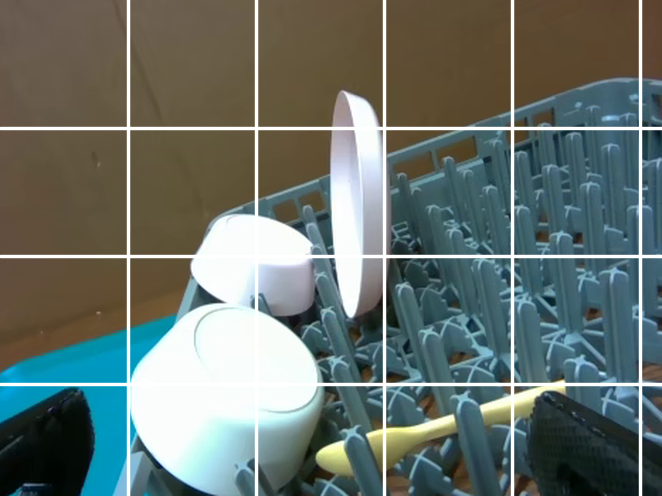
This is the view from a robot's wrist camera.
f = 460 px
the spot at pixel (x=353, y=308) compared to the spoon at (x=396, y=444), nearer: The spoon at (x=396, y=444).
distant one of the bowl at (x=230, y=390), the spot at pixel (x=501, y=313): The spot at pixel (x=501, y=313).
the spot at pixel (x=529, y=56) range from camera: 552 millimeters.
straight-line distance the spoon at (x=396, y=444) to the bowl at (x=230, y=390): 96 millimeters.
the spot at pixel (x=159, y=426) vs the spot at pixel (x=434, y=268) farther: The spot at pixel (x=434, y=268).
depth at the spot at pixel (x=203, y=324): 273 millimeters.
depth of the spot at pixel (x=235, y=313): 299 millimeters.
